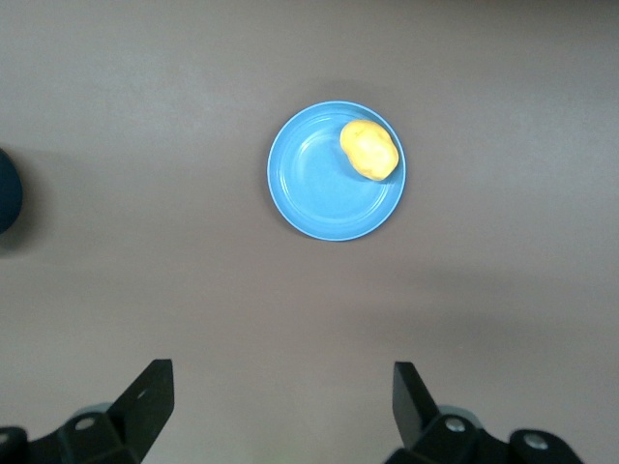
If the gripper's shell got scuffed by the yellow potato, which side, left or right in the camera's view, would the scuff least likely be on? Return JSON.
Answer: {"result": "left"}
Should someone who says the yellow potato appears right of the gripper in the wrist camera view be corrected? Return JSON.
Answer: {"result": "no"}
